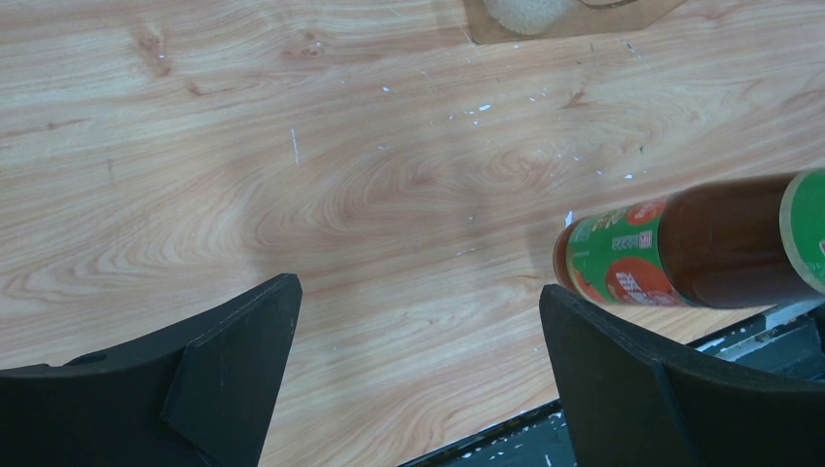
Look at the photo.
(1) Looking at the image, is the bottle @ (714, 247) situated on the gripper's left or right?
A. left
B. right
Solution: B
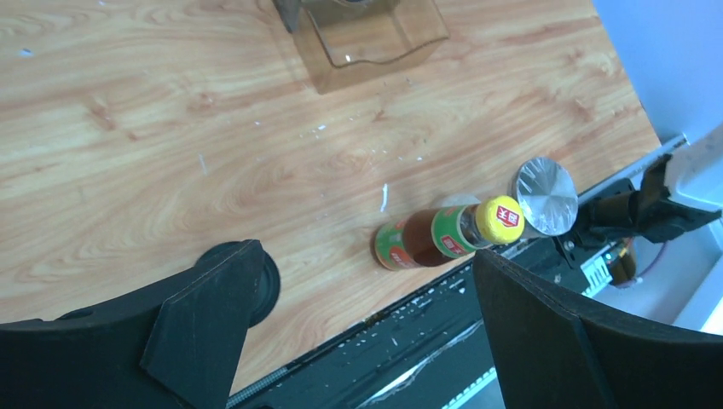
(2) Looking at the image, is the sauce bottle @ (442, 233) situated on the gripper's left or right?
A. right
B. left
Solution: A
